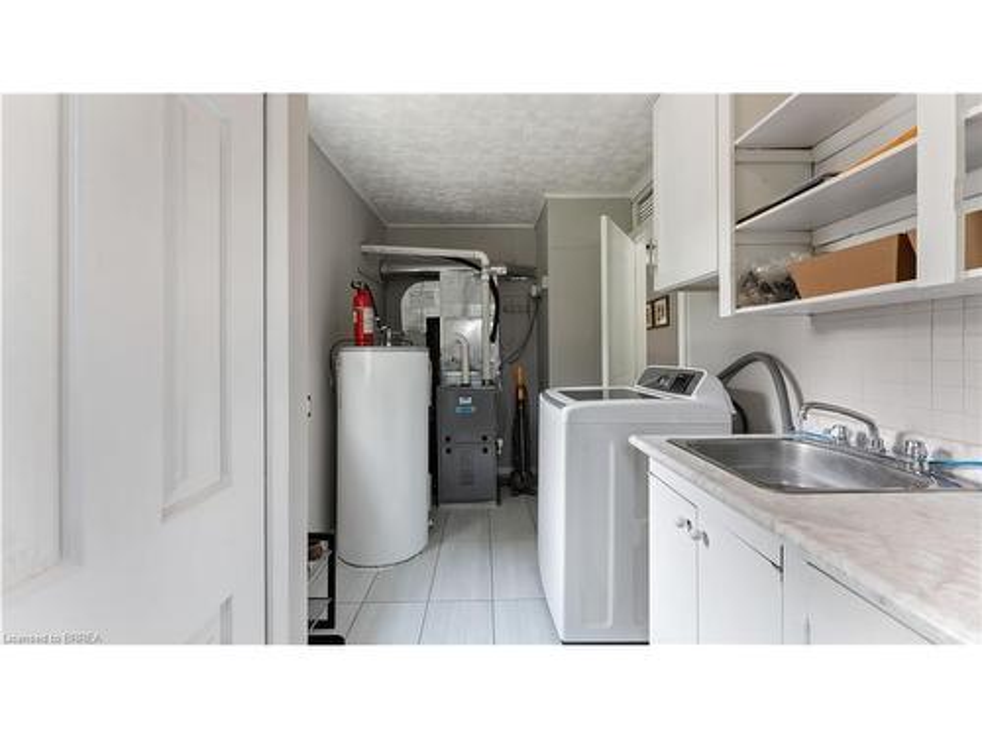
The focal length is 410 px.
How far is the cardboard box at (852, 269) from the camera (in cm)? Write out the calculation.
Endpoints: (793, 282), (916, 254)
Actual span ≈ 29.1 cm
Span in pixels = sqrt((916 - 793)^2 + (282 - 254)^2) = 126 px
Distance from the camera = focal length * actual span / span in pixels = 410 * 29.1 / 126 = 94.7 cm
